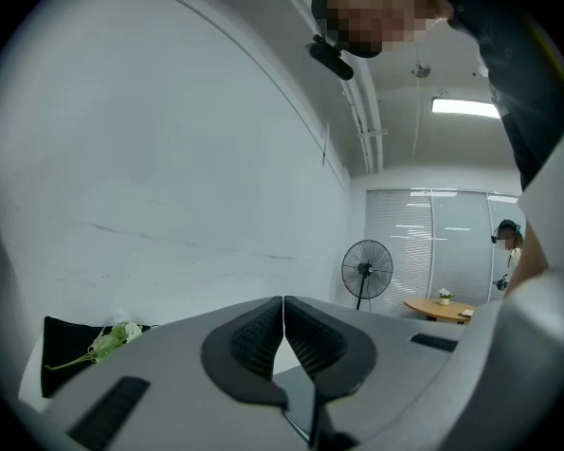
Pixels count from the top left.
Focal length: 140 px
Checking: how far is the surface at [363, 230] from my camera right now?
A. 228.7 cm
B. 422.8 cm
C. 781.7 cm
A
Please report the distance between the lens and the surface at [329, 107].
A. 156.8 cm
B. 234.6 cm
A
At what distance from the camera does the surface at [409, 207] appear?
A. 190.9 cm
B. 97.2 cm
A
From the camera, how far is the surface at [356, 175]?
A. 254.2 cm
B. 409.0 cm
A
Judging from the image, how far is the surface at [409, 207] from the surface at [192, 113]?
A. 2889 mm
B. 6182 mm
A
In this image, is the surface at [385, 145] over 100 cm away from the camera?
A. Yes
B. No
A
